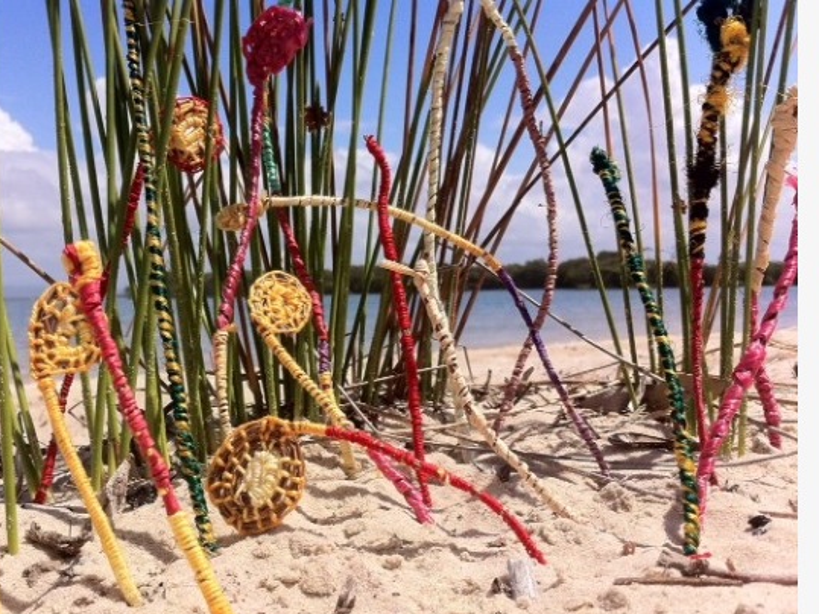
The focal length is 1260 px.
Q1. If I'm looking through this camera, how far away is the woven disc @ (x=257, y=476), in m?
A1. 0.838

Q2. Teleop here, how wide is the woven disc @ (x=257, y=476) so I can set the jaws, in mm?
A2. 65

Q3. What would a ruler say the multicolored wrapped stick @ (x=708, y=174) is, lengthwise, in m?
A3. 0.298

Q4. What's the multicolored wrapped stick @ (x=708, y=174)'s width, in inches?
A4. 0.8

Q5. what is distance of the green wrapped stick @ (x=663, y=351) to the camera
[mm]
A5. 876

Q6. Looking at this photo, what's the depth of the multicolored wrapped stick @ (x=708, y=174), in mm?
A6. 871

